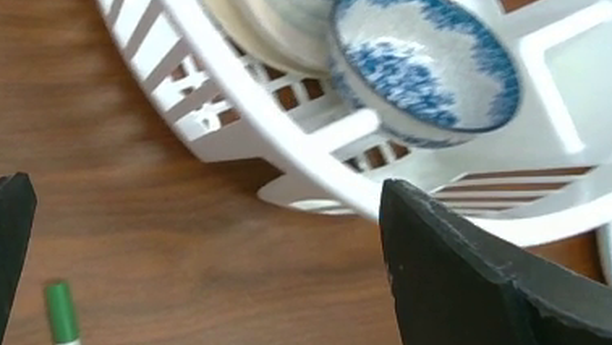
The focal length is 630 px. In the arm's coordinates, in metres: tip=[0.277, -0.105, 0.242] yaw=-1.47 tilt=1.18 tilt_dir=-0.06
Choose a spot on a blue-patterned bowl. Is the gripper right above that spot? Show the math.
Blue-patterned bowl: pixel (413, 57)
Where the gripper would land: (72, 249)
Offset right in the picture: about 0.200 m
Offset up in the picture: about 0.121 m
Picture right, in the arm's axes = (cos(yaw), sin(yaw)) = (cos(-1.47), sin(-1.47)) = (0.101, -0.995)
Picture up, in the arm's axes = (-sin(yaw), cos(yaw)) = (0.995, 0.101)
Move = offset right * picture right + offset up * picture up = 0.200 * (0.101, -0.995) + 0.121 * (0.995, 0.101) = (0.141, -0.187) m
Goal = tip + move = (0.277, -0.105) + (0.141, -0.187) = (0.418, -0.292) m
Length of the move = sqrt(0.141^2 + (-0.187)^2) = 0.234 m
Lined up (within 0.02 m)? 0.234 >= 0.02, so no
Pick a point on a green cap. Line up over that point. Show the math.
Green cap: pixel (57, 293)
Where the gripper would land: (72, 249)
Offset right in the picture: about -0.007 m
Offset up in the picture: about -0.023 m
Picture right, in the arm's axes = (cos(yaw), sin(yaw)) = (cos(-1.47), sin(-1.47)) = (0.101, -0.995)
Picture up, in the arm's axes = (-sin(yaw), cos(yaw)) = (0.995, 0.101)
Move = offset right * picture right + offset up * picture up = -0.007 * (0.101, -0.995) + (-0.023) * (0.995, 0.101) = (-0.024, 0.005) m
Goal = tip + move = (0.277, -0.105) + (-0.024, 0.005) = (0.253, -0.100) m
Length of the move = sqrt((-0.024)^2 + 0.005^2) = 0.025 m
Lined up before the move (within 0.02 m)? 0.025 >= 0.02, so no
